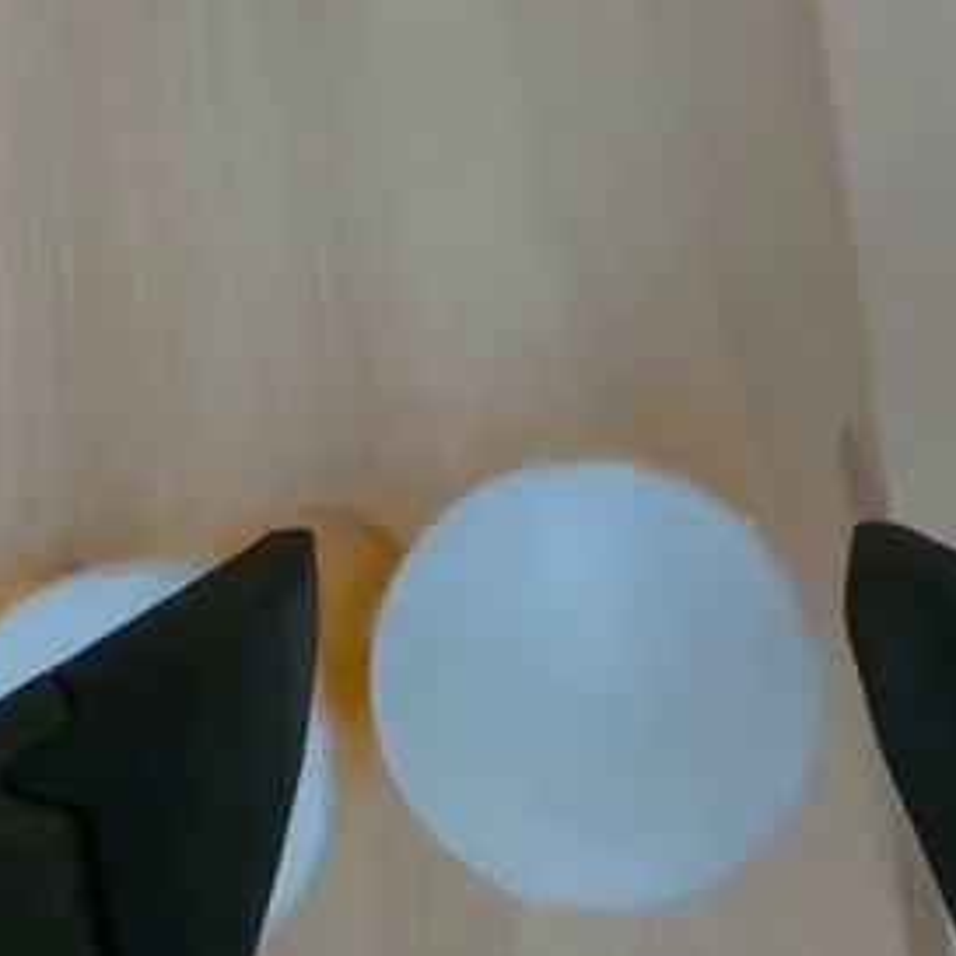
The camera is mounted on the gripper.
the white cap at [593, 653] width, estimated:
4.4 centimeters
